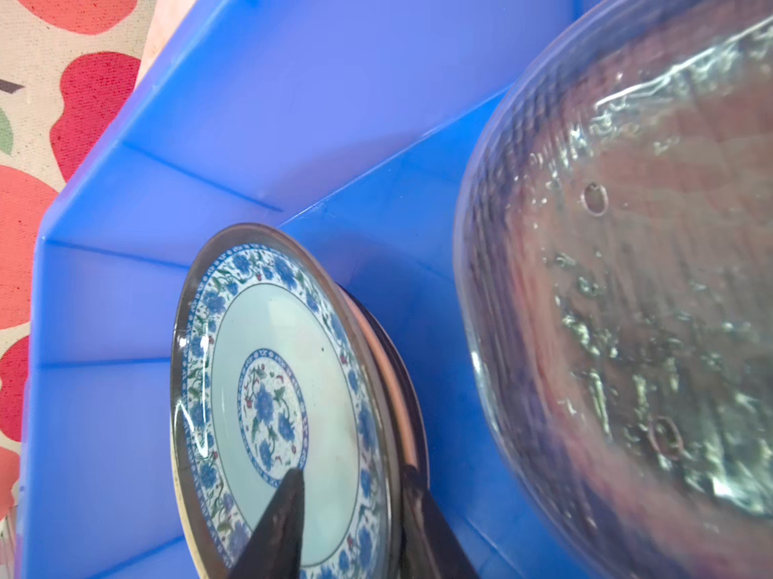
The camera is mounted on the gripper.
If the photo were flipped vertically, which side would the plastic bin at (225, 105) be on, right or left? left
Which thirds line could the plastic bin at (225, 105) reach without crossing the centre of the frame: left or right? left
